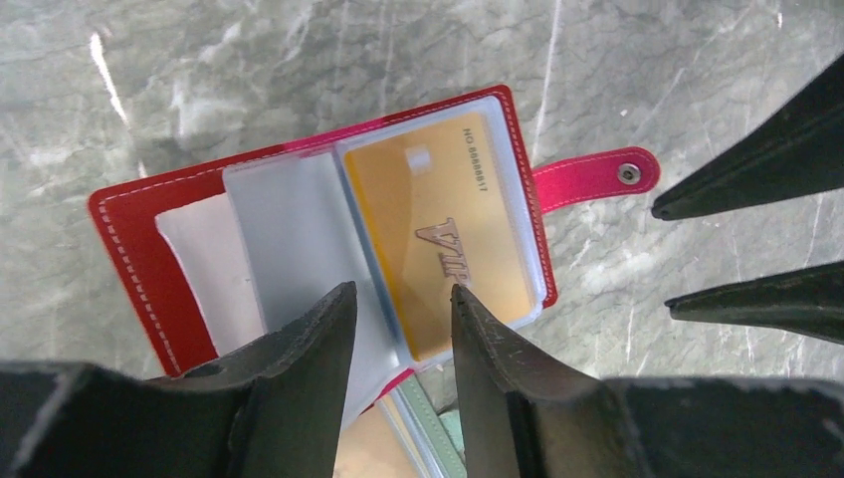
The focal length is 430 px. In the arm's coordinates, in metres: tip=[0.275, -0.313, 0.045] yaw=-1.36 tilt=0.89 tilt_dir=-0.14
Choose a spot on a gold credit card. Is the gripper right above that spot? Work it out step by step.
Gold credit card: pixel (423, 176)
Spot straight below the gripper: (391, 286)
Gap right in the picture ~ 0.011 m
Gap up in the picture ~ 0.041 m
Picture right, in the arm's axes = (cos(yaw), sin(yaw)) = (cos(-1.36), sin(-1.36)) = (0.209, -0.978)
Picture up, in the arm's axes = (-sin(yaw), cos(yaw)) = (0.978, 0.209)
Move = gap right * picture right + gap up * picture up = 0.011 * (0.209, -0.978) + 0.041 * (0.978, 0.209) = (0.042, -0.002) m
Goal = tip + move = (0.275, -0.313) + (0.042, -0.002) = (0.317, -0.315) m
Distance to move = sqrt(0.042**2 + (-0.002)**2) = 0.042 m
Lined up (within 0.02 m)? 0.042 >= 0.02, so no
